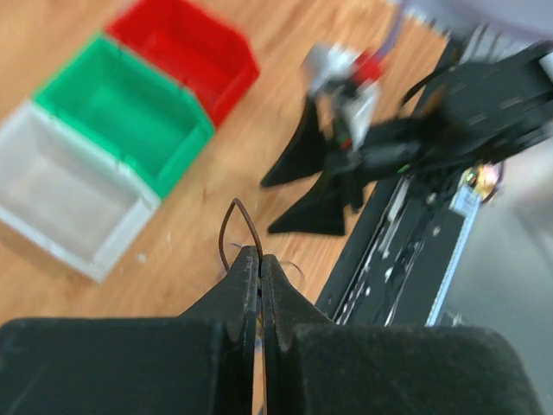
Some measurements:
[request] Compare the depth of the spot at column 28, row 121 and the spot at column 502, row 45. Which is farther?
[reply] the spot at column 502, row 45
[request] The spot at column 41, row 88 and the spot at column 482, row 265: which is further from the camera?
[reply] the spot at column 482, row 265
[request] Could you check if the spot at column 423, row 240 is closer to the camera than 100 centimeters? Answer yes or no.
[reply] yes
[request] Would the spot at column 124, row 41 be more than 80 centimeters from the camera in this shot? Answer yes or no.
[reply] no
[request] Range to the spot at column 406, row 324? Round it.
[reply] 53 centimeters
